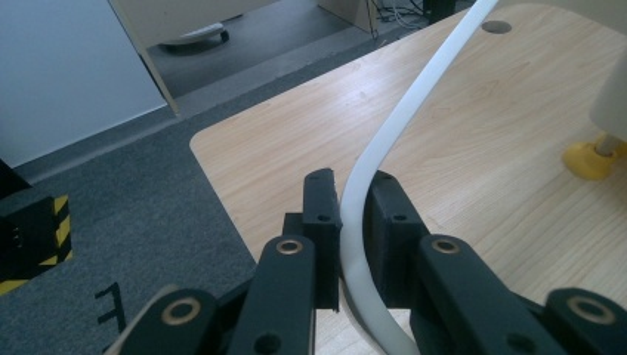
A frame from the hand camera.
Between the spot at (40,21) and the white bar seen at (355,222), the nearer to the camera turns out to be the white bar seen at (355,222).
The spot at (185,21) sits 4 ft from the camera.
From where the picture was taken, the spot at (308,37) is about 6 ft away.
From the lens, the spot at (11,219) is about 4 ft away.
